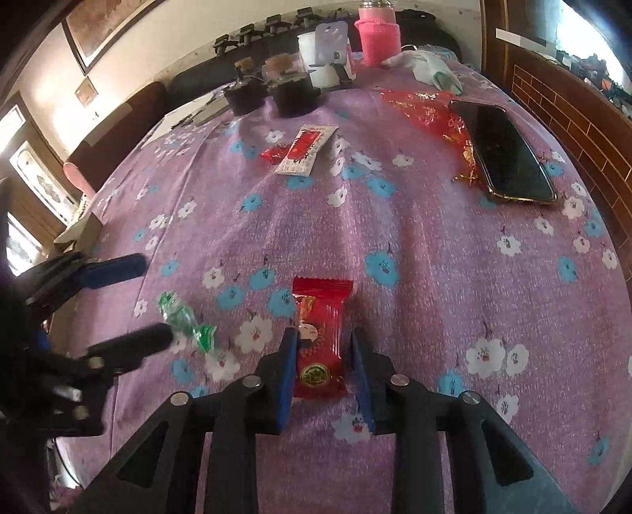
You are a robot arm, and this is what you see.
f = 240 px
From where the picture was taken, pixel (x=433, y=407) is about 2.4 inches away.
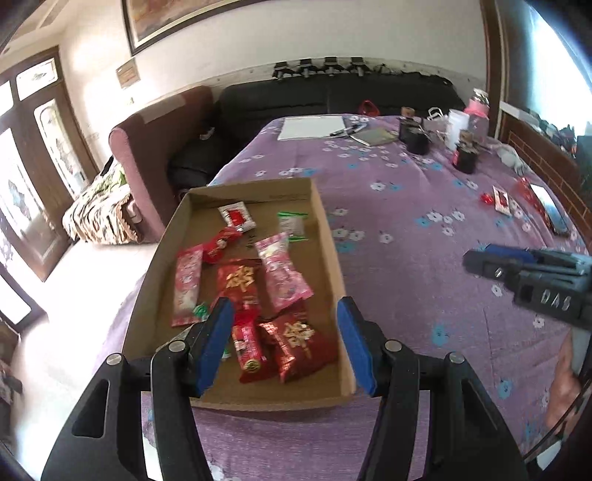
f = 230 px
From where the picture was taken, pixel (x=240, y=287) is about 8.8 inches away.
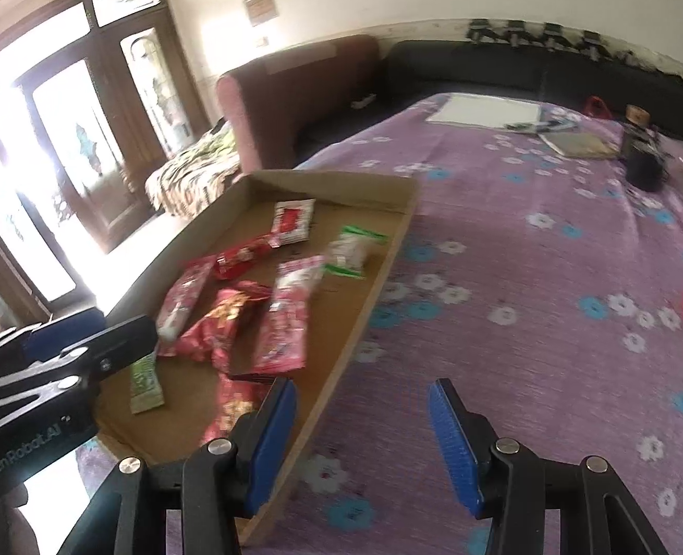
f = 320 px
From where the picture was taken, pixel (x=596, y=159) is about 13.1 inches away.
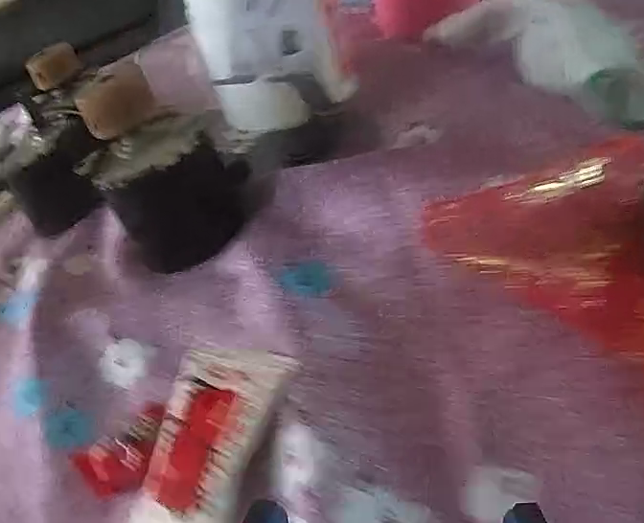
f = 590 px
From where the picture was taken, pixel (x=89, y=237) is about 12.9 inches away.
